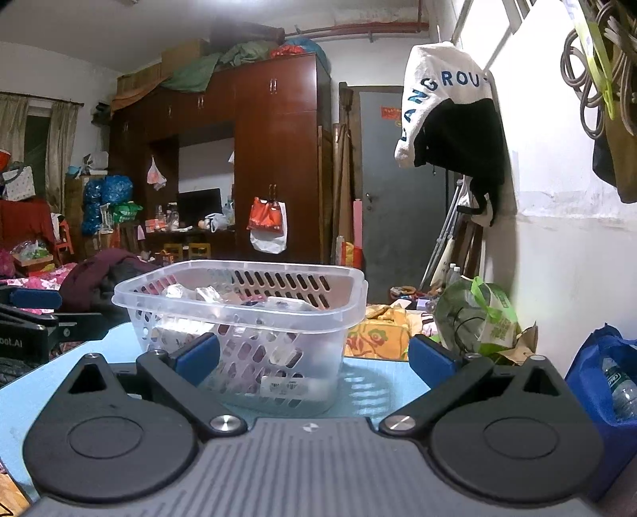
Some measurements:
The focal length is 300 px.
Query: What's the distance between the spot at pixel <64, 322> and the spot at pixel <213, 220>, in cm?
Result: Roughly 278.9 centimeters
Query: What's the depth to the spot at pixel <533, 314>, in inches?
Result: Roughly 30.8 inches
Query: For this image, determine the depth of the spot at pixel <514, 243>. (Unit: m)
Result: Roughly 0.972 meters
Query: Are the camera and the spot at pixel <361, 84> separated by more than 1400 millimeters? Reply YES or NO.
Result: YES
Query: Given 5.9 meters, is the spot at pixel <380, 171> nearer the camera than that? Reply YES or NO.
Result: YES
